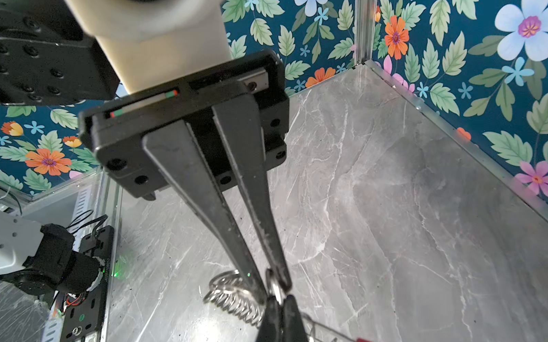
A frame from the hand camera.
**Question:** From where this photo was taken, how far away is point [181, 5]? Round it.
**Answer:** 7 centimetres

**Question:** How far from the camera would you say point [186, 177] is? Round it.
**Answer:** 10 centimetres

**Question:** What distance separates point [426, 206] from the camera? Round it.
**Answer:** 38 centimetres

